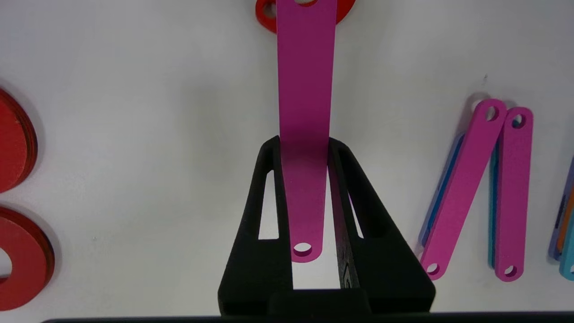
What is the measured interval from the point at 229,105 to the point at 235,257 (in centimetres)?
12.0

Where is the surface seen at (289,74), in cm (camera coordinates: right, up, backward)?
(0.2, 3.1, -10.7)

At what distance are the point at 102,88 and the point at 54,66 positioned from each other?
0.028 m

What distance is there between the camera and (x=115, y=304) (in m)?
0.203

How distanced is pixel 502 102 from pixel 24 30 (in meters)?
0.293

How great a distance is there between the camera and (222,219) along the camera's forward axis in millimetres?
194

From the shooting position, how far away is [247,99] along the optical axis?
17.8cm

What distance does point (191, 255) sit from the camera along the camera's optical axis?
0.198 m

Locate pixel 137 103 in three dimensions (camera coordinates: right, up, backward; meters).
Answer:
(-0.088, 0.033, -0.173)

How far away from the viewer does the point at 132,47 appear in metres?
0.166

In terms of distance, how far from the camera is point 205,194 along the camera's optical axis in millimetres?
189

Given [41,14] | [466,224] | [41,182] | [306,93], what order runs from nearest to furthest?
[306,93] → [41,14] → [41,182] → [466,224]

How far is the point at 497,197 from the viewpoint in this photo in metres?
0.198

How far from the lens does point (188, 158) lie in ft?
0.600

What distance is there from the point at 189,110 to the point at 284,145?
0.085m

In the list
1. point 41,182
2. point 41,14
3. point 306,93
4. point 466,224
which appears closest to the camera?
point 306,93

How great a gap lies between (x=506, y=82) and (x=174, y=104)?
213 mm

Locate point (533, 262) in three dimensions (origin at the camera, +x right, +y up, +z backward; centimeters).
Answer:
(19.2, -8.0, -22.1)

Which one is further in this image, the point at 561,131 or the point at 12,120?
the point at 561,131

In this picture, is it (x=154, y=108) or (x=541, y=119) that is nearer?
(x=154, y=108)

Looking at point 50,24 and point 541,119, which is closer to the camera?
point 50,24

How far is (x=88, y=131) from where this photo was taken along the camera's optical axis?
0.572 ft

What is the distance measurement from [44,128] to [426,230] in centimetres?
25.7
